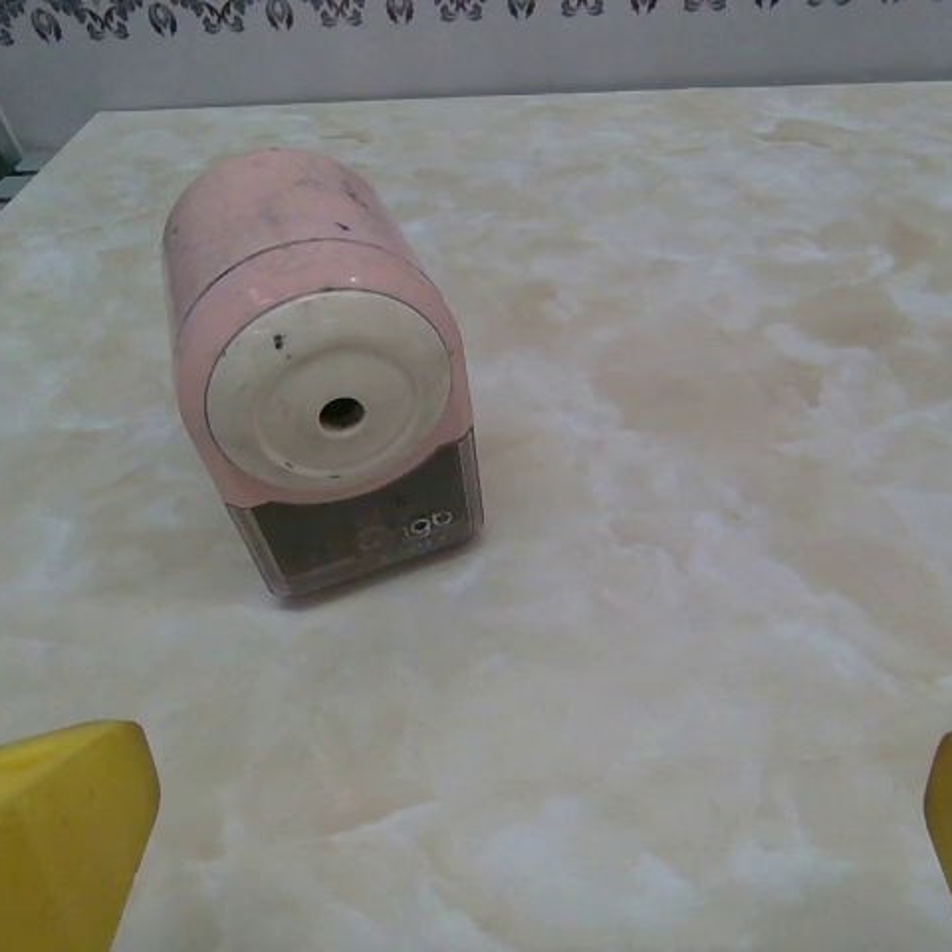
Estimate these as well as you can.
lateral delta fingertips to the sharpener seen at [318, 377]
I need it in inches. Taken left-right from the claw, the sharpener seen at [318, 377] is located 1.6in left.
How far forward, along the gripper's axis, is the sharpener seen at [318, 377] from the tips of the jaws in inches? The approach depth from the fingertips to the sharpener seen at [318, 377] is about 2.7in.
